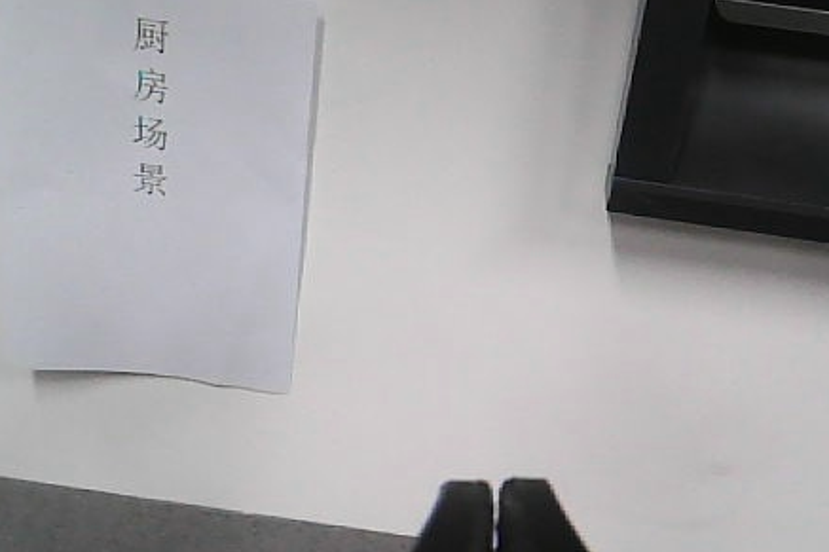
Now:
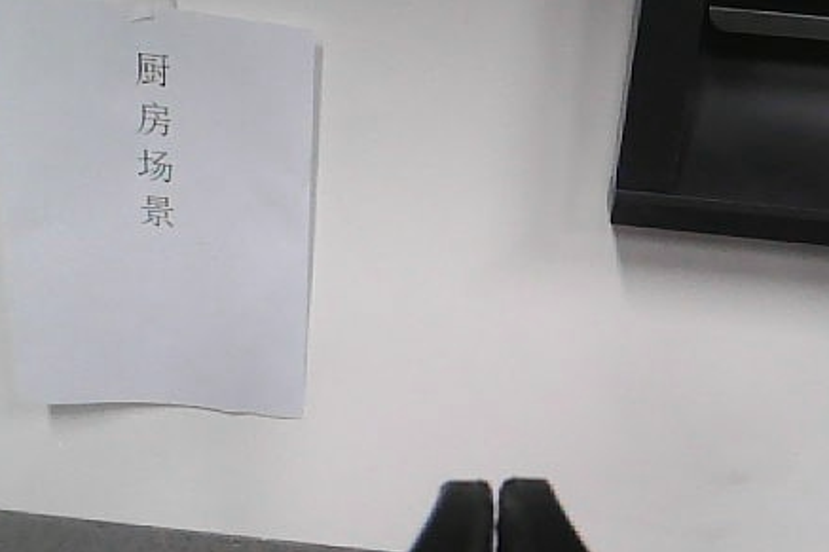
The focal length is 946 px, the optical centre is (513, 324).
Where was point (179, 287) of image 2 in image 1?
[170, 257]
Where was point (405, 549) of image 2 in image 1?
[386, 528]
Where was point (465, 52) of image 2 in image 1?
[468, 32]
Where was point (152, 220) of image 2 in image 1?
[145, 189]
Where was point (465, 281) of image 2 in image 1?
[458, 263]
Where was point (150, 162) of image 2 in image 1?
[145, 129]
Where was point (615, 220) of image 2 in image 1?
[612, 208]
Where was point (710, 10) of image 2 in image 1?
[716, 0]
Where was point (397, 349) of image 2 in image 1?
[387, 329]
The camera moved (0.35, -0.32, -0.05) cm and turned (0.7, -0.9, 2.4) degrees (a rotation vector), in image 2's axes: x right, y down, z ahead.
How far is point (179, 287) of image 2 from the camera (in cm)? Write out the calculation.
Match in image 1: (170, 257)
Lens distortion: small
Without the rotation = (170, 257) rotated by (-0.7, 0.9, -2.4) degrees = (185, 283)
Shift in x = 185 − 179 = 6 px, too small to triangulate
Depth ≈ 68.6 cm
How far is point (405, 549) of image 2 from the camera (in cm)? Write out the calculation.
Match in image 1: (386, 528)
Lens distortion: small
Without the rotation = (386, 528) rotated by (-0.7, 0.9, -2.4) degrees = (410, 545)
Shift in x = 410 − 405 = 5 px, too small to triangulate
Depth ≈ 76.0 cm
